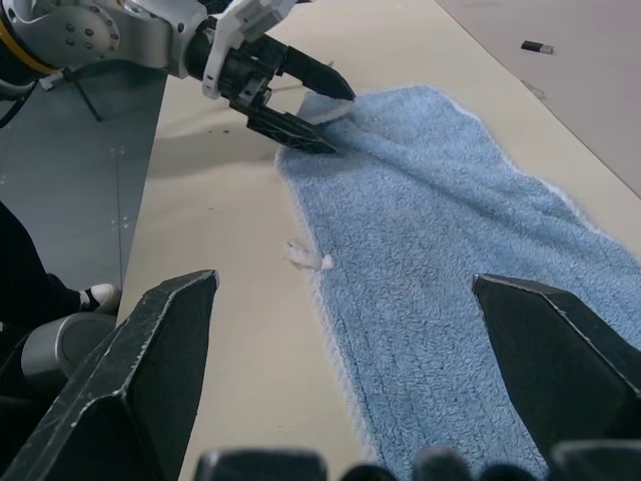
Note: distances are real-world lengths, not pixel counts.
the spot at (533, 244) distance from the spot at (426, 109): 7.1 in.
true distance the spot at (625, 244) to the spot at (559, 249): 1.8 in.
the spot at (569, 299) compared to the spot at (625, 244), nearer: The spot at (569, 299).
camera-to-spot at (533, 244) distance: 10.4 in.
the spot at (155, 178) to the spot at (569, 299) dist: 13.4 in.
